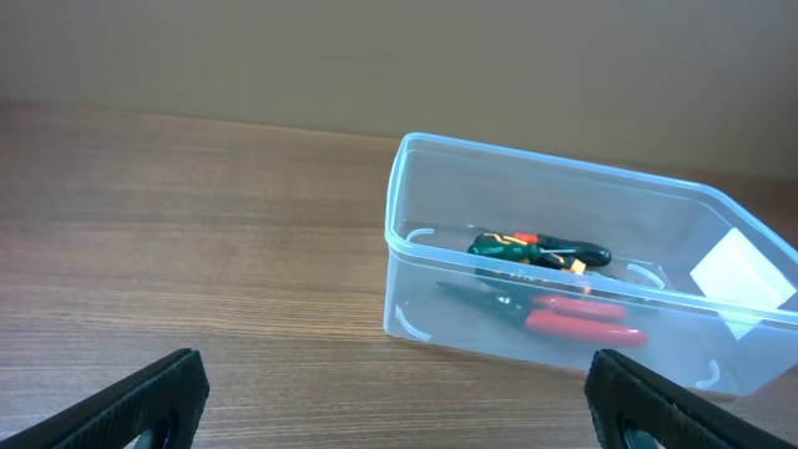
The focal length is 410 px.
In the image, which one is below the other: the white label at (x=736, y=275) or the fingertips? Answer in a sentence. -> In the image, the fingertips are below the white label at (x=736, y=275).
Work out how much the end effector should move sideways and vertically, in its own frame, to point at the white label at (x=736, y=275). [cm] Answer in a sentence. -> The alignment correction needed for the white label at (x=736, y=275) in the gripper frame is 29 cm to the right and 12 cm down.
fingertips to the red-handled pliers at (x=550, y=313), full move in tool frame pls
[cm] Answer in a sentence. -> Move the gripper 10 cm to the right, 10 cm down and 15 cm forward.
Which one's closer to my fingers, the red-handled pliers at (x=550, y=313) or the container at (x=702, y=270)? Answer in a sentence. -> It's the red-handled pliers that's closer.
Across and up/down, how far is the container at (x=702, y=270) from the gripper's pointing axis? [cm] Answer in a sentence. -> The alignment correction needed for the container at (x=702, y=270) in gripper coordinates is 29 cm to the right and 13 cm down.
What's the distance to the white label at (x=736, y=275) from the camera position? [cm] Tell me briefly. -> Around 35 cm.
